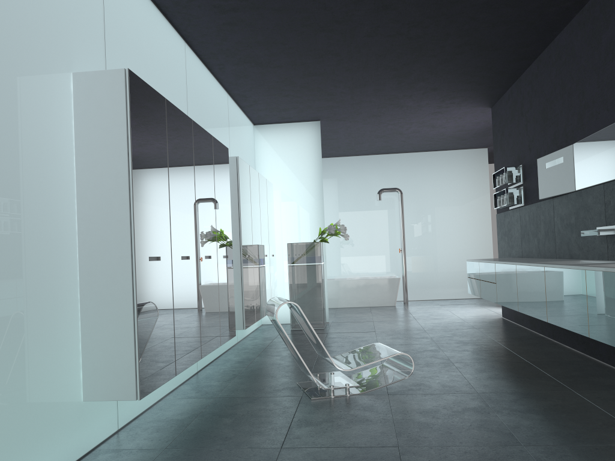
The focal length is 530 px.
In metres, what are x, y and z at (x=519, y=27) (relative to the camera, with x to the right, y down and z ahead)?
(2.45, -2.48, 6.14)

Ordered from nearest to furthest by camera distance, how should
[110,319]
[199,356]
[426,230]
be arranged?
[110,319] < [199,356] < [426,230]

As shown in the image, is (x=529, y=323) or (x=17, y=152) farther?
(x=529, y=323)

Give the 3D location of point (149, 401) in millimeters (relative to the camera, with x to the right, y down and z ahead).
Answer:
(-1377, 1396, 4651)

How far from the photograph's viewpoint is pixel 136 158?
3622mm

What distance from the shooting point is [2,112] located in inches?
113

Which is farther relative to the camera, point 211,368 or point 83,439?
point 211,368

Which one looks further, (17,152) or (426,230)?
(426,230)

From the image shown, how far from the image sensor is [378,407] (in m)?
4.35

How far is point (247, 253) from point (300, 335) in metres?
2.08

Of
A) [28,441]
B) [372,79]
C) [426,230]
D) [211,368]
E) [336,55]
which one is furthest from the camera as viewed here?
[426,230]

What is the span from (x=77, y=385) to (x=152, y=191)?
1.42 meters

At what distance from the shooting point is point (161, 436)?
12.7 ft

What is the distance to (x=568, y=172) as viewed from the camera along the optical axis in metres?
6.17

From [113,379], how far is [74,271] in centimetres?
76

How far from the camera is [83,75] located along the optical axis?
359cm

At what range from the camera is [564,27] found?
6206mm

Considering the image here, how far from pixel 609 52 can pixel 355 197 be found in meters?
8.72

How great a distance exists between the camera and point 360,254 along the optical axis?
13647 mm

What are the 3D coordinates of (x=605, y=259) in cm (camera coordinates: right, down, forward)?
(303, 18, 542)

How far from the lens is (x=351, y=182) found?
13.7 m

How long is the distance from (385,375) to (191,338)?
1.86 meters

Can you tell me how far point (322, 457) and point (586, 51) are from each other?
5.01 meters
